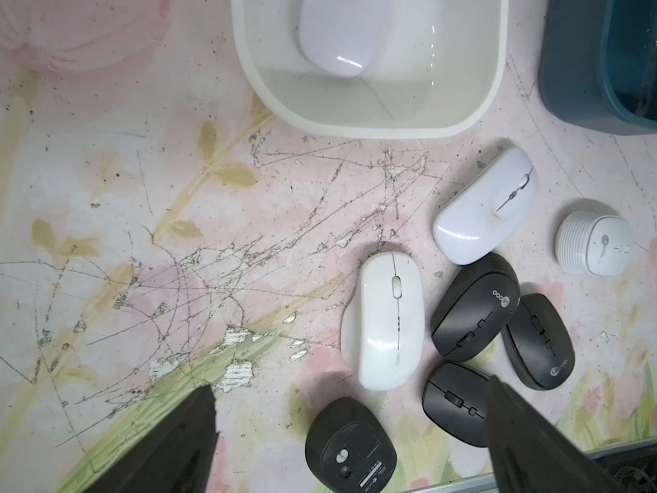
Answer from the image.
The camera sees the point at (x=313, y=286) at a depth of 9.8 inches.
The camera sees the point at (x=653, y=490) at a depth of 13.7 inches.
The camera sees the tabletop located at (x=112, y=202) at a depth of 8.3 inches.
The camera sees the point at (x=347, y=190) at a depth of 9.5 inches.
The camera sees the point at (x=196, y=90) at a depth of 8.2 inches.
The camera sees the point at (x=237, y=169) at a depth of 8.8 inches.
